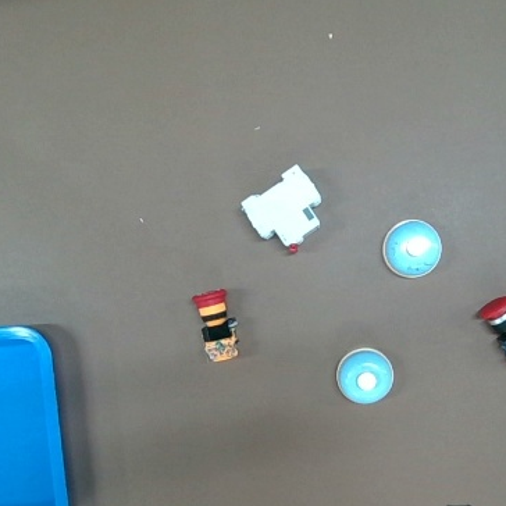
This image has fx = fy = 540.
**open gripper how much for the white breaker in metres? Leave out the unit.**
0.077

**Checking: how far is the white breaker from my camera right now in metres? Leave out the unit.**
0.572

